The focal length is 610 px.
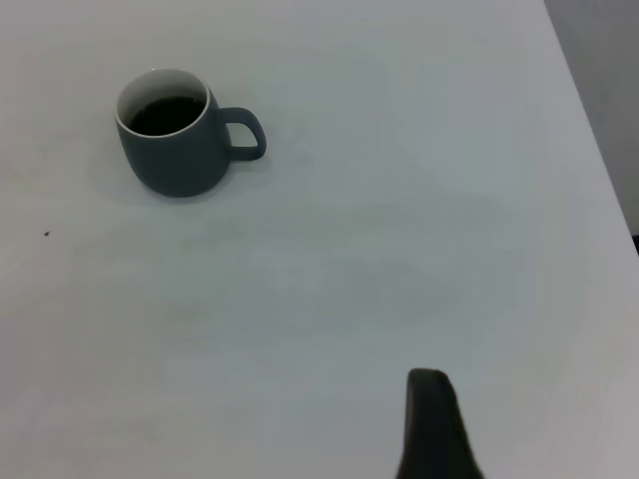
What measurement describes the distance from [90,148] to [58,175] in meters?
0.041

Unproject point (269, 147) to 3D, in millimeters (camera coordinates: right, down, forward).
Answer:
(-45, -98, 609)

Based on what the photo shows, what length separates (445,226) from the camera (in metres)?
0.561

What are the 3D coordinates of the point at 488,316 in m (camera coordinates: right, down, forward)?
(0.147, 0.061, 0.515)

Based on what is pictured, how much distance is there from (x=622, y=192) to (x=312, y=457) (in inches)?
33.15

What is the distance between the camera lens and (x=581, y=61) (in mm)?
854

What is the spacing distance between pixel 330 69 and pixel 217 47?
131mm

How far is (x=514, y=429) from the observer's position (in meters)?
0.468

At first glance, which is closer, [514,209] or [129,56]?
[514,209]

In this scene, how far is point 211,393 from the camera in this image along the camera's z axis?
484 mm

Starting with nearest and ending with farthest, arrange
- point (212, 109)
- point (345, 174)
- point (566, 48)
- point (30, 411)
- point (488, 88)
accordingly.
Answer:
1. point (30, 411)
2. point (212, 109)
3. point (345, 174)
4. point (488, 88)
5. point (566, 48)

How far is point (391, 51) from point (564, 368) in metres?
0.381

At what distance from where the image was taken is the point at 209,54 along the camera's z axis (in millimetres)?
676

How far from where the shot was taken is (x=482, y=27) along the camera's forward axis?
69.3cm

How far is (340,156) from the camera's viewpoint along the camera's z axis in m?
0.603

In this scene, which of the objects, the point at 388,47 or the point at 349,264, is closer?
the point at 349,264

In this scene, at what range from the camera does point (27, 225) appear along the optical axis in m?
0.566
